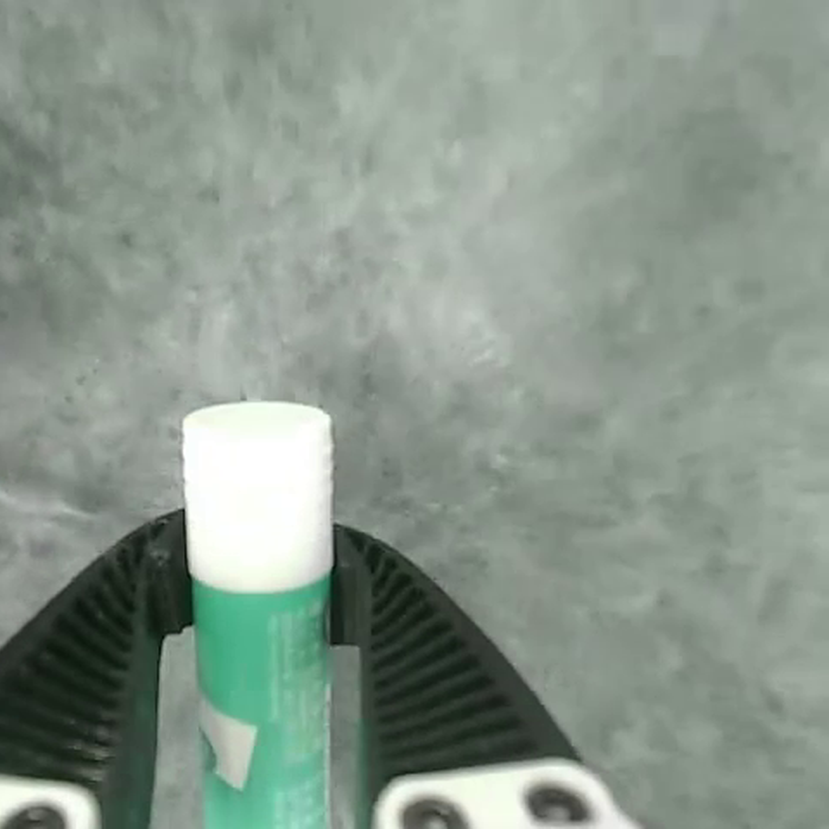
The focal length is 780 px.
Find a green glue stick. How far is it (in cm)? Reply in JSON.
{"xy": [254, 517], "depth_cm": 11.2}
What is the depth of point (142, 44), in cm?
14.3
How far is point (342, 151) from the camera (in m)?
0.15
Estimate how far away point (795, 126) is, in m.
0.16
